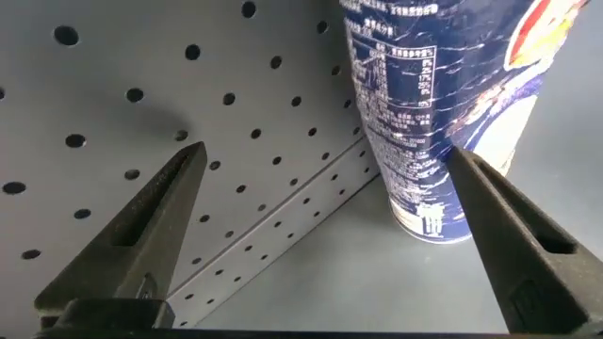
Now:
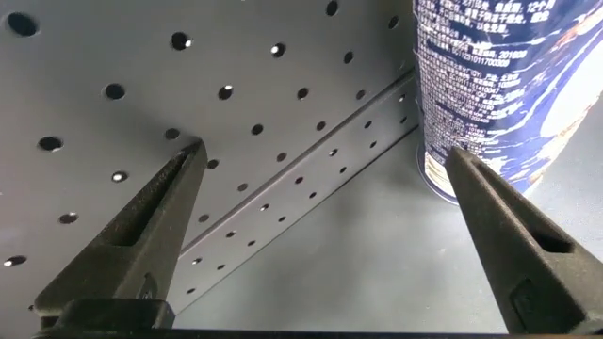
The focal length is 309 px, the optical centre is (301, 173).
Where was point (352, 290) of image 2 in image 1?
[326, 319]
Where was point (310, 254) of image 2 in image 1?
[290, 288]
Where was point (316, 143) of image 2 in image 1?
[292, 193]
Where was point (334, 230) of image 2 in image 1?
[311, 265]
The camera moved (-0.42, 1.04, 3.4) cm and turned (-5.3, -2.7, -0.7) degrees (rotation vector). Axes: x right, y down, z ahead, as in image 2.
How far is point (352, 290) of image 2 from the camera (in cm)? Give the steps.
Match in image 1: (326, 319)
Lens distortion: small
Without the rotation = (326, 319) rotated by (5.3, 2.7, 0.7) degrees = (338, 286)
Disparity in x = 338 - 352 = -14 px
Pixels from centre = 338 - 301 = 37 px
Depth = (focal length * move right - pixels from centre * move ahead) / disparity = (309 * (-0.42) - 37 * 3.4) / (-14) = (-129.78 - 125.8) / (-14) = -255.58 / (-14) = 18.3 cm
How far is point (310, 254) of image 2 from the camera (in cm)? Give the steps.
Match in image 1: (290, 288)
Lens distortion: small
Without the rotation = (290, 288) rotated by (5.3, 2.7, 0.7) degrees = (303, 256)
Disparity in x = 303 - 310 = -7 px, too small to triangulate
Depth by eye ≈ 19.8 cm
